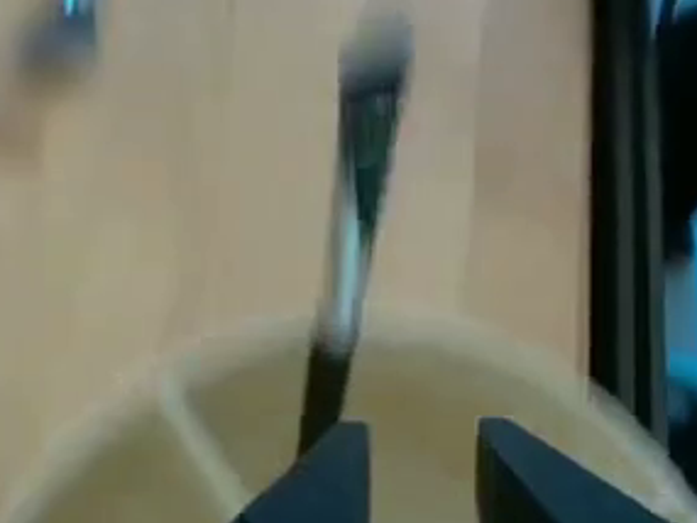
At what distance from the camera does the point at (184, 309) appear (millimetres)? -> 238 millimetres
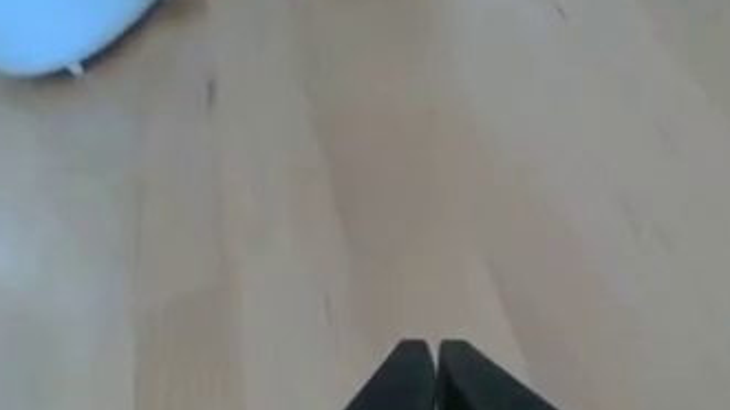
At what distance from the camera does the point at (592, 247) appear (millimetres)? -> 234 millimetres
